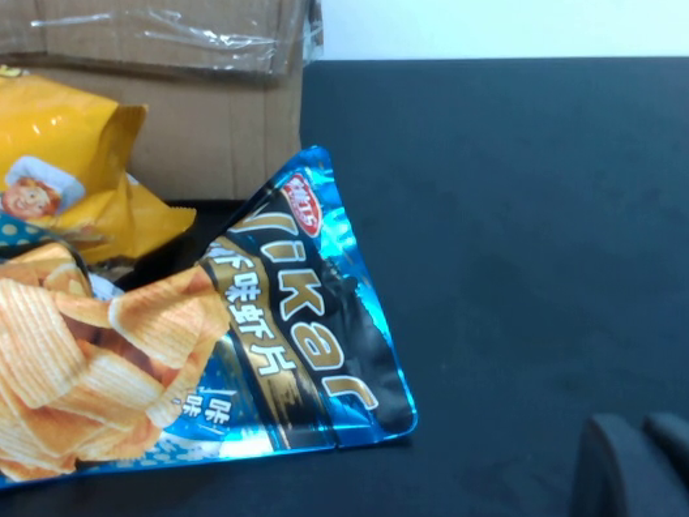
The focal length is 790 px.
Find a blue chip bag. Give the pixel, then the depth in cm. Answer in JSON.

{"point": [129, 360], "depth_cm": 31.5}

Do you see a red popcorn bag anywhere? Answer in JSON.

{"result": false}

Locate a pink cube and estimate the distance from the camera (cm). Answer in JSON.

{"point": null, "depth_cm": null}

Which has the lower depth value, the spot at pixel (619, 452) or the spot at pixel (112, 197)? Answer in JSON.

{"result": "spot at pixel (619, 452)"}

